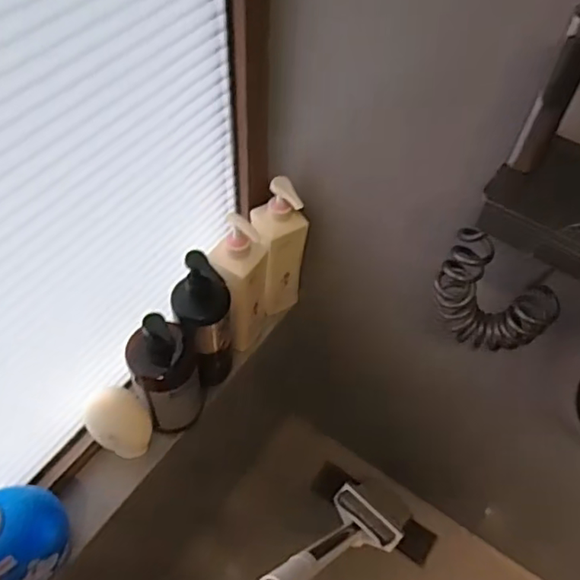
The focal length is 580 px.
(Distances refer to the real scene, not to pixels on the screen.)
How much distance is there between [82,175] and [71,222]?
5.3 cm

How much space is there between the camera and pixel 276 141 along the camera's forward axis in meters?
0.881

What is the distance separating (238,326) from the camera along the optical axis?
0.895 m

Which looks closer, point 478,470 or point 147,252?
point 147,252

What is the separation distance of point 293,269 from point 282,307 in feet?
0.263

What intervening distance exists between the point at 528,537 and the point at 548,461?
210 mm

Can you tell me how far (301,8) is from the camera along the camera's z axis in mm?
780

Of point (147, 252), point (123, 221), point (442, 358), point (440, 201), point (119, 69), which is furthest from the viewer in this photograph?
point (442, 358)

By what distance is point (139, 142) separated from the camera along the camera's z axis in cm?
63.8

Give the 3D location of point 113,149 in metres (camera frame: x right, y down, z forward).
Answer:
(-0.184, -0.147, 0.604)

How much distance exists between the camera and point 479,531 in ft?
4.578

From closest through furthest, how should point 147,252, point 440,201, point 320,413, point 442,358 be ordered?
point 147,252 → point 440,201 → point 442,358 → point 320,413

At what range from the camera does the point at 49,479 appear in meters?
0.802

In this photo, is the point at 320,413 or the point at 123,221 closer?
the point at 123,221

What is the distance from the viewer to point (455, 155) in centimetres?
89.6

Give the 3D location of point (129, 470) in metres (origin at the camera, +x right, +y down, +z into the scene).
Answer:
(-0.242, 0.271, 0.872)

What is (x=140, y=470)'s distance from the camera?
2.854ft

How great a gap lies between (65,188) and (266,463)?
0.983m

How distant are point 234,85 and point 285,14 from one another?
13.6 centimetres

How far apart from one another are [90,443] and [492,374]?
84.2 cm

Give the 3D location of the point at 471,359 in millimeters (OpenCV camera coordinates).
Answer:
(393, 151, 1251)

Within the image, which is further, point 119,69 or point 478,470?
point 478,470

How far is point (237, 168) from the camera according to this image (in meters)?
0.836
